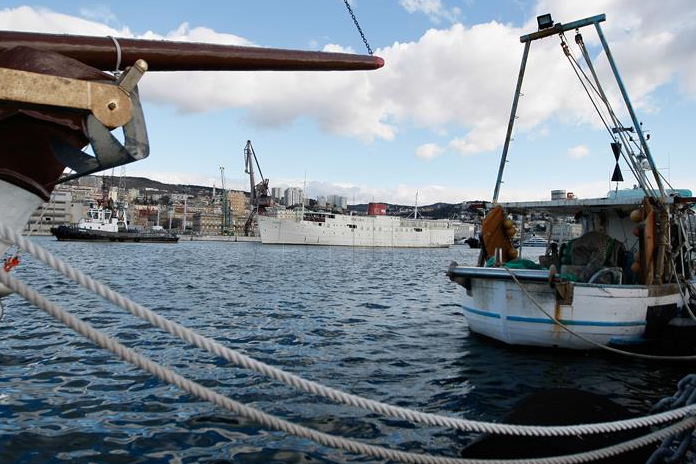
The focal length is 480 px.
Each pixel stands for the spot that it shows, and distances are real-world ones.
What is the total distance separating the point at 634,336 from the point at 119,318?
1190 centimetres

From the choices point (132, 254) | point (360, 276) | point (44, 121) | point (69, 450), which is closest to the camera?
point (44, 121)

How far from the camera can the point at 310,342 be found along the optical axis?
10738 millimetres

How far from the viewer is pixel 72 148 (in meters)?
2.76

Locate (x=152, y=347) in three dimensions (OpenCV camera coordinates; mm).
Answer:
(-3904, 2307, 9357)

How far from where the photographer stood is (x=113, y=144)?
2.71 metres

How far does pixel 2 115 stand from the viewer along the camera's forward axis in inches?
95.5

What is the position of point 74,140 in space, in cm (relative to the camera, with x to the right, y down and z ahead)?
(-159, -53, 271)

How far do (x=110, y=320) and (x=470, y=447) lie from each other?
976 cm

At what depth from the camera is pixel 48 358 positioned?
27.5 ft

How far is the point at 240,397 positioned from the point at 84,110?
5.36 metres

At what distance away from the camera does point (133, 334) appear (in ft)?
33.7

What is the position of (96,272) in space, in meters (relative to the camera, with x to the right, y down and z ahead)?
(-14.00, 2.26, 25.94)

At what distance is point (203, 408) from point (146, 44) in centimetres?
496

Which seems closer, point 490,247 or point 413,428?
point 413,428

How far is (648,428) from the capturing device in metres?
5.78

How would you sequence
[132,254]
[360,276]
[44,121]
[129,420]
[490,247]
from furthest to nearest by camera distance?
[132,254]
[360,276]
[490,247]
[129,420]
[44,121]

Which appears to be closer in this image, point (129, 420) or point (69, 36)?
point (69, 36)

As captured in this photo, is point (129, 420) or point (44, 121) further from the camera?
point (129, 420)

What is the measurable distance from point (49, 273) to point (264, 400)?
851 inches

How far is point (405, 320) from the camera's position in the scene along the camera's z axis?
1431 cm

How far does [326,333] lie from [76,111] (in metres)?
9.91

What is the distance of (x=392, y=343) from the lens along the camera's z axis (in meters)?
11.1
